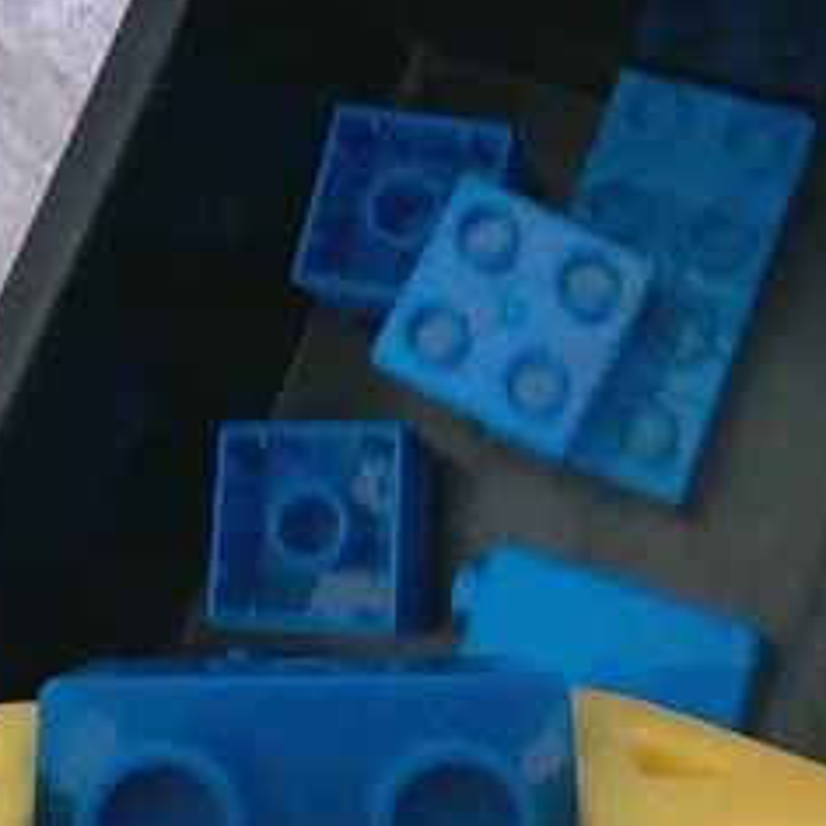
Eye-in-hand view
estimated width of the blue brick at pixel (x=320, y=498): 0.034 meters
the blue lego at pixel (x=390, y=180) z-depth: 0.229 meters
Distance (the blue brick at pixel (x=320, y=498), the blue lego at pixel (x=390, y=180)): 0.054 meters
